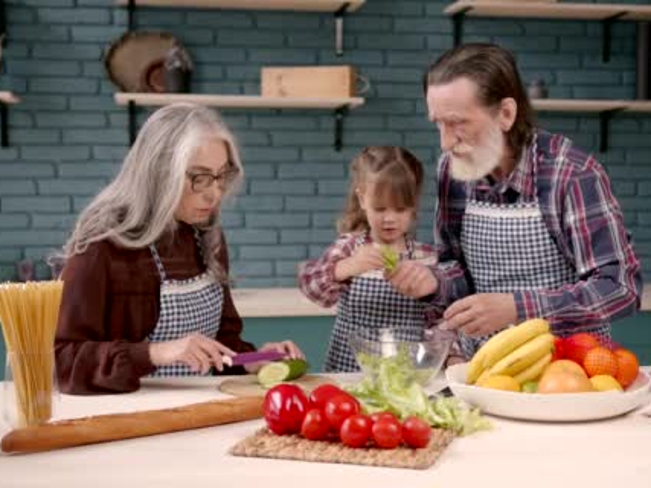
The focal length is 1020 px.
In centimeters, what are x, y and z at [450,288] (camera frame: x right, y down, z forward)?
(34, 12, 273)

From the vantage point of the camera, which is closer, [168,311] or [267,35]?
[168,311]

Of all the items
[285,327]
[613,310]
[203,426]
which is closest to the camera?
[203,426]

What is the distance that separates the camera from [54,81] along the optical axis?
181 inches

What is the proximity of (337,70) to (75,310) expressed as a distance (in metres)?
2.32

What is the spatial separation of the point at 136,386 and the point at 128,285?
322 mm

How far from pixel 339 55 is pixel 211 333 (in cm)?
235

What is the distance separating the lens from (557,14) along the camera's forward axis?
463 centimetres

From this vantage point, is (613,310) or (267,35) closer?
(613,310)

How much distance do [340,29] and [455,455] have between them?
3.26 metres

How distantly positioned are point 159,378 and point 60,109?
2.55 m

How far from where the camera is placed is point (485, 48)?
2.63 meters

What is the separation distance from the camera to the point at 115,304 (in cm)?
244

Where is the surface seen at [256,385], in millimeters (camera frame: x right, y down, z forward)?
(-149, 306, 2223)

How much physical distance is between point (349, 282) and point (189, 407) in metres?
1.39

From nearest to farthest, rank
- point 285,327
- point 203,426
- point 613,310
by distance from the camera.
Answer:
1. point 203,426
2. point 613,310
3. point 285,327

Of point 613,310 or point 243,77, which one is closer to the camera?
point 613,310

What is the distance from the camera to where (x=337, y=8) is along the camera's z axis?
456 centimetres

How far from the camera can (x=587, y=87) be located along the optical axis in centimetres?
485

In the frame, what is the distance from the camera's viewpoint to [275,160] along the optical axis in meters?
4.72

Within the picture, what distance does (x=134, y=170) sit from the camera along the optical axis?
2474 millimetres

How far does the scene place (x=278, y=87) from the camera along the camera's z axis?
4.42 meters

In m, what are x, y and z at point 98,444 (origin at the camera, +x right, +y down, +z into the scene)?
(-0.39, 0.34, 1.75)
